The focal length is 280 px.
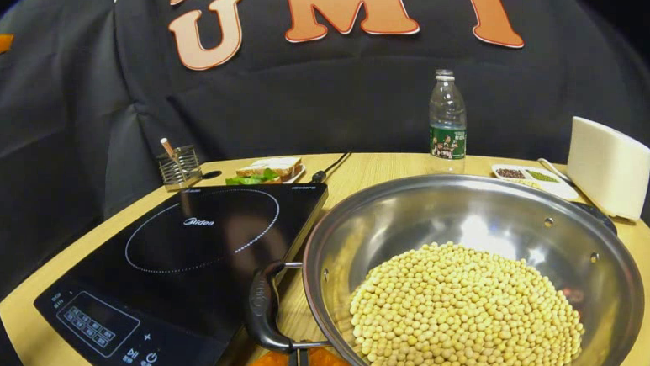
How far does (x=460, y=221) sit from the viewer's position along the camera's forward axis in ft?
0.888

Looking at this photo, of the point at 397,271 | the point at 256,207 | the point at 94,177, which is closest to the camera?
the point at 397,271

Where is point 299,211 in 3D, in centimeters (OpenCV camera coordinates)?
(-2.8, 3.6, 29.4)

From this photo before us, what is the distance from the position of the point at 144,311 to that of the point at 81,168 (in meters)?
1.004

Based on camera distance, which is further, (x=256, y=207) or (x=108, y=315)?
(x=256, y=207)

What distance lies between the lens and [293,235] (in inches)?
9.79

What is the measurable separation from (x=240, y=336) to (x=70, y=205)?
1.038 m

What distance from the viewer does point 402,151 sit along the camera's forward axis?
2.357ft

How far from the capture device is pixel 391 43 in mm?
610

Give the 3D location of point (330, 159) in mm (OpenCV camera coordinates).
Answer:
(15, -67, 664)

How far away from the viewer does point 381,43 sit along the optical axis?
61.6 cm

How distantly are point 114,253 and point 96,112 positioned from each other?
2.849 ft

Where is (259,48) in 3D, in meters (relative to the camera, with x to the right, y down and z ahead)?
(-0.172, -0.454, 0.678)

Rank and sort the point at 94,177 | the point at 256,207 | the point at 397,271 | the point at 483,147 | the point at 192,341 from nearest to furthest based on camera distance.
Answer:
the point at 192,341, the point at 397,271, the point at 256,207, the point at 483,147, the point at 94,177

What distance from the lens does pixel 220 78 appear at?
735 millimetres

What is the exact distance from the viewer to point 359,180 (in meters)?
0.513

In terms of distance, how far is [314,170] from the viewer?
1.925 ft

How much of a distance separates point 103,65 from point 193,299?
1.043 metres

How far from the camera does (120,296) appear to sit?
163 millimetres

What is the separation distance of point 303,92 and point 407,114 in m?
0.285

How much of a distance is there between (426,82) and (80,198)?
1.250 metres

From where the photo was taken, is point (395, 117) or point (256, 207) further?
point (395, 117)

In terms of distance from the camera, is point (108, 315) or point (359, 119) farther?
point (359, 119)
